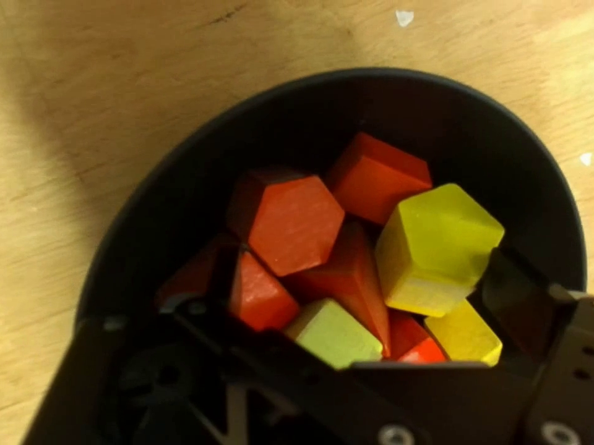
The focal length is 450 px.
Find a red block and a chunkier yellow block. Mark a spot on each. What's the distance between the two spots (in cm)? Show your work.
Red block: pixel (378, 175), depth: about 16.5 cm
Chunkier yellow block: pixel (469, 342), depth: about 18.4 cm
Offset across the image: about 7.7 cm
Depth offset = 18.4 - 16.5 = 1.9 cm
Straight-line distance = sqrt(offset across the image^2 + depth offset^2) = sqrt(7.7^2 + 1.9^2) = 7.9 cm
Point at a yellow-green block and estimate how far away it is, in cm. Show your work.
Pixel: (442, 233)
Opposite edges: (399, 309), (465, 193)
Size in the image = sqrt((465 - 399)^2 + (309 - 193)^2) = 133 px
Actual size: about 5.0 cm
Depth = focal length * actual size / size in the image = 450 * 5.0 / 133 = 16.9 cm
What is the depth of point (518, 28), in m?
0.202
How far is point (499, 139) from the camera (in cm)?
15.4
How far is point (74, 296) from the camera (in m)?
0.182
